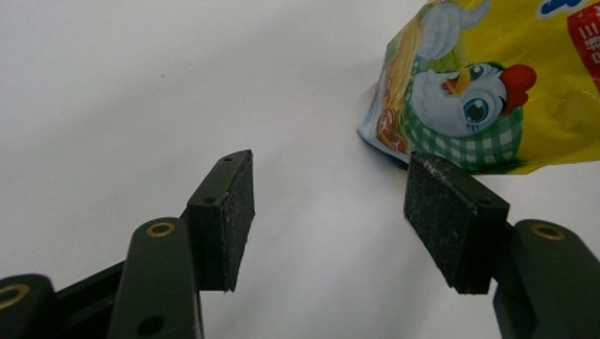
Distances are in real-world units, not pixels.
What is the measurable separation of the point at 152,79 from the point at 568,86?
0.622 ft

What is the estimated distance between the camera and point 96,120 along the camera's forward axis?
161 mm

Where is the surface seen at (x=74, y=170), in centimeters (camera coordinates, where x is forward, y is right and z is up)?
(14.8, -10.9, -0.1)

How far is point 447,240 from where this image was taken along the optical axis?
8.1cm

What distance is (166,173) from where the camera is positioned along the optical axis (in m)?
0.16

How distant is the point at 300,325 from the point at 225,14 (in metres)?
0.20

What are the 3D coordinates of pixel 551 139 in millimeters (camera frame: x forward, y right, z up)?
(93, 77, 9)

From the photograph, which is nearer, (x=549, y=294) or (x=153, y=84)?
(x=549, y=294)

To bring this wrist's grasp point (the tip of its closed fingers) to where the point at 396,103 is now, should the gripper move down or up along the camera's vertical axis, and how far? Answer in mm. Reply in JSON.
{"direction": "up", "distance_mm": 40}

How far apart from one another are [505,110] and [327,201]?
0.09 m

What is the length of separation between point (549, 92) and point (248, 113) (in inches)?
5.51

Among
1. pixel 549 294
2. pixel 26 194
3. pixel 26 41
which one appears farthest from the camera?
pixel 26 41

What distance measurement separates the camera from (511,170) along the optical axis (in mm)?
106

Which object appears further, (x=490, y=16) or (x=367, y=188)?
(x=367, y=188)

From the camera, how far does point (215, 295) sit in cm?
13.7

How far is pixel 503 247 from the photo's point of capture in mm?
71

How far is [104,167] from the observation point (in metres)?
0.15

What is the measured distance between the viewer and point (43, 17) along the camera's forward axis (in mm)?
182

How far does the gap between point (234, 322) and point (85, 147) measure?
0.371 feet

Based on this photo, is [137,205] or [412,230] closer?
[137,205]

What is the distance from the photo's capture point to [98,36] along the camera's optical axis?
18.4 centimetres

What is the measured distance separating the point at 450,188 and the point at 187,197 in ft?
0.40

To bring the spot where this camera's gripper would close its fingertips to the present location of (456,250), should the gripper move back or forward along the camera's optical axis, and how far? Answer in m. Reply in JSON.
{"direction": "back", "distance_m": 0.036}

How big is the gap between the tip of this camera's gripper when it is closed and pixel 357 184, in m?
0.07

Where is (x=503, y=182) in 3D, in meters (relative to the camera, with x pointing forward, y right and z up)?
(0.203, 0.136, -0.009)

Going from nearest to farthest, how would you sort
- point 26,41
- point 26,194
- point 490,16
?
point 490,16 → point 26,194 → point 26,41

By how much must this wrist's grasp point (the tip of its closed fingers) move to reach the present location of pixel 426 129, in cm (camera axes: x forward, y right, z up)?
(2.6, 4.7, 2.5)
